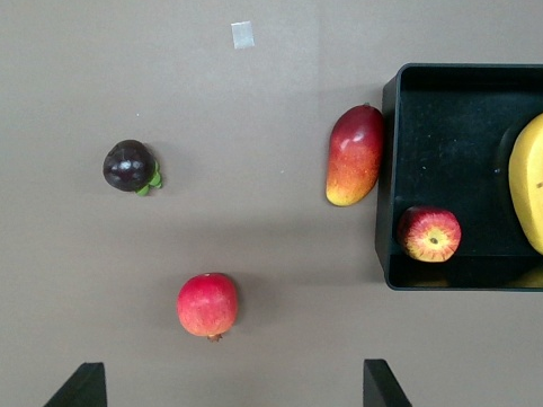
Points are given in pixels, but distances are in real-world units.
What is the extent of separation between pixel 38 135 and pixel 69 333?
0.274 m

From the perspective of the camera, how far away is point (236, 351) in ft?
1.987

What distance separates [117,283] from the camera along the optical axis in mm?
589

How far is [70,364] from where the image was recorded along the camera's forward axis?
2.012 ft

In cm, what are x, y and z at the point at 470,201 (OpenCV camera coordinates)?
(25.6, -0.3, 56.5)

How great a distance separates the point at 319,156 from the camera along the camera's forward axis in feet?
1.819

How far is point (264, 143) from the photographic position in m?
0.551

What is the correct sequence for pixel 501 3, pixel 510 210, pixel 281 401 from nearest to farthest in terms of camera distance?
pixel 501 3 → pixel 510 210 → pixel 281 401

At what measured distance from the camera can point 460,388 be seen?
61.2 cm

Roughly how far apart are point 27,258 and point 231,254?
0.914 ft

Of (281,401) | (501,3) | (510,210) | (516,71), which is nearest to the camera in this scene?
(516,71)

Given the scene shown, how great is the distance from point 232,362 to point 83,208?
11.51 inches

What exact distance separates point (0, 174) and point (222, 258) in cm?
31.1

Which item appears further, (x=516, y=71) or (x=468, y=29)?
(x=468, y=29)

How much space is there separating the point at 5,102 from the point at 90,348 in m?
0.350

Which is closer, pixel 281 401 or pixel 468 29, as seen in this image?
pixel 468 29

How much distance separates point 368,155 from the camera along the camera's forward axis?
49.8 cm

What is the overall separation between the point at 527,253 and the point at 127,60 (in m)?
0.570

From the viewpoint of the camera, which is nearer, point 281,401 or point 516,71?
point 516,71

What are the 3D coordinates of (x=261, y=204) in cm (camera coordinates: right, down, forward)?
(-1.3, 0.2, 56.6)

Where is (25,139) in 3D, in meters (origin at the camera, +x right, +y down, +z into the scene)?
(-0.317, -0.083, 0.554)

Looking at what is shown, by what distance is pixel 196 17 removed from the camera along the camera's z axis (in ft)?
1.721

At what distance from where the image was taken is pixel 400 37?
0.528 metres
